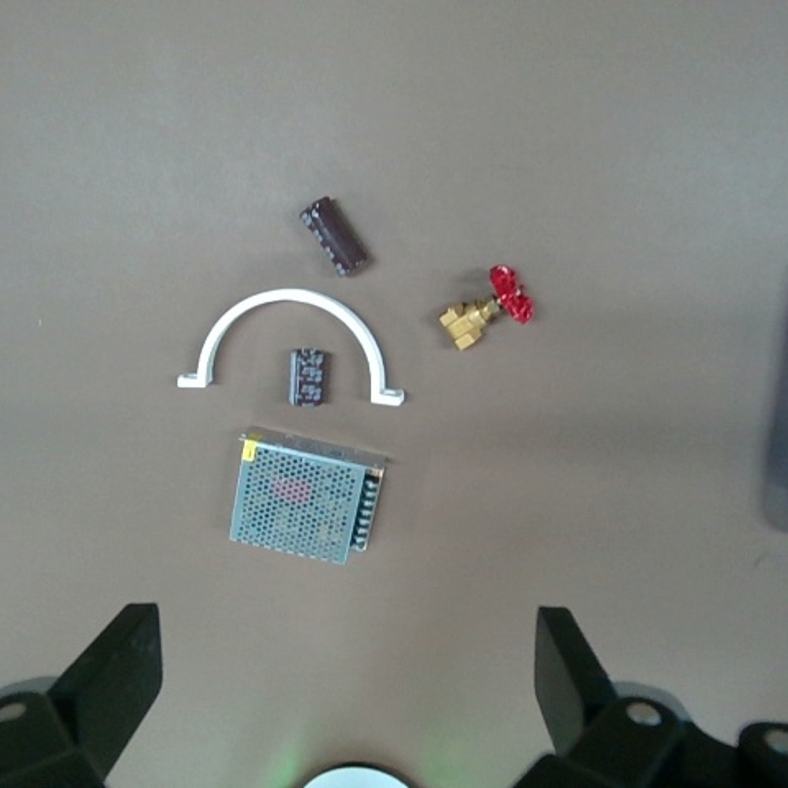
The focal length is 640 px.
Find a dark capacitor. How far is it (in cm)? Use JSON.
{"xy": [322, 217], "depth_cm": 52.0}
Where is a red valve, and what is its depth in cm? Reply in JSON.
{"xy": [511, 296], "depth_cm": 50.3}
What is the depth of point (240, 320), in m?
0.567
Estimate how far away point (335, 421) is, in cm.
58.4
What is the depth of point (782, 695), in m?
0.628
